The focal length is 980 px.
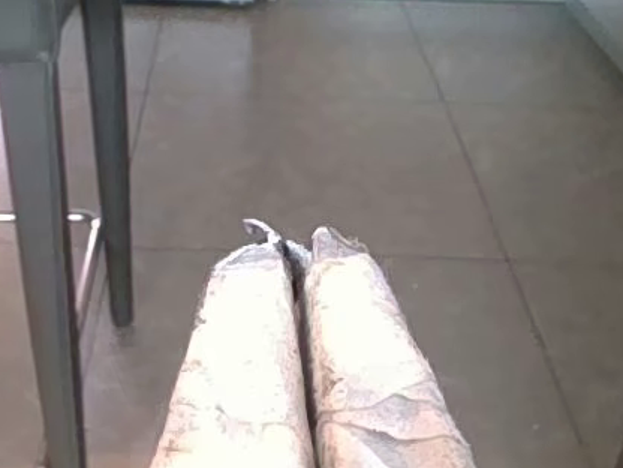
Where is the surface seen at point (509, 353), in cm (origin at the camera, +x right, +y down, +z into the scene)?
(26.5, 16.3, 133.3)

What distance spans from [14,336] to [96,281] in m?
0.171

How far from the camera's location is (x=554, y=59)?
7.567 ft

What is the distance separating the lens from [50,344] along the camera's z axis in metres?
0.811

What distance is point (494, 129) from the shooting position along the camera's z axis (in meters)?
1.959

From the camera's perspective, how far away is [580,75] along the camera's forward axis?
2.222 m

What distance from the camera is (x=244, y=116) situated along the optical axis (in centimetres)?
195.7

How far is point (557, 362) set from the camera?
1326 mm

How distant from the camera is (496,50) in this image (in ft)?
7.653

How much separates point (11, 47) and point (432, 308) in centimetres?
86.8

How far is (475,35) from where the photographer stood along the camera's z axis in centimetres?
242.6

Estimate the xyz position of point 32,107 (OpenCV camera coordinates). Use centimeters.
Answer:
(-20.5, -9.2, 70.3)

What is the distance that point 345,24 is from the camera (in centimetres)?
245.4

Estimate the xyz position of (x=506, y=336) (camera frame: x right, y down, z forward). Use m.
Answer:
(0.267, 0.144, 1.367)
